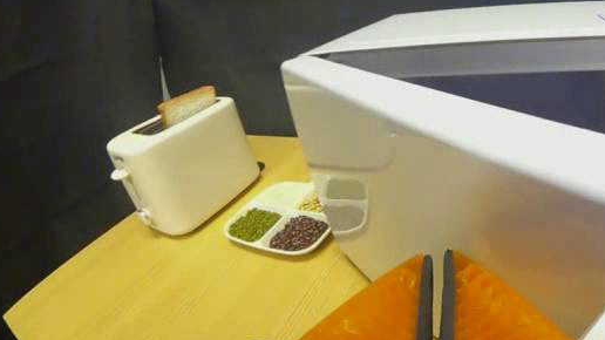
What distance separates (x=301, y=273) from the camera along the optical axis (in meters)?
0.415

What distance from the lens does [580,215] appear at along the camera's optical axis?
0.089 metres

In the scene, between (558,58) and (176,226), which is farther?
(176,226)

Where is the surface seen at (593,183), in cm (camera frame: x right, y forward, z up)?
(7.7, 8.3, -0.8)

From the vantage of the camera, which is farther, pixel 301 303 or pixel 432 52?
pixel 301 303

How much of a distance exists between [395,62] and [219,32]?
0.679 meters

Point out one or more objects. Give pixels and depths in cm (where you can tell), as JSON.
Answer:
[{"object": "toaster", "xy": [184, 167], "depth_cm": 52.9}, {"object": "half-open microwave door", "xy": [529, 218], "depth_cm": 11.0}, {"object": "booth wall", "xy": [70, 8]}]

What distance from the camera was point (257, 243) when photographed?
18.81 inches

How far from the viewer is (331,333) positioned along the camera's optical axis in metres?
0.103

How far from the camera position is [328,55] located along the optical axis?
0.307 meters

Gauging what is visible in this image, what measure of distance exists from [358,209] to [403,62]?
0.129 meters

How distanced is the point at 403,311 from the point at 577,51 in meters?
0.219

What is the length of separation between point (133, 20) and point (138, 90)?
19.8 cm

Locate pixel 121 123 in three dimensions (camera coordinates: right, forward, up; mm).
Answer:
(-468, 888, 102)

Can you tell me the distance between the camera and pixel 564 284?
106mm

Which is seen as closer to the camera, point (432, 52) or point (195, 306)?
point (432, 52)

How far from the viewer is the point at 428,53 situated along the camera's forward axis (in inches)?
9.92

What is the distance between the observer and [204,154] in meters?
0.558
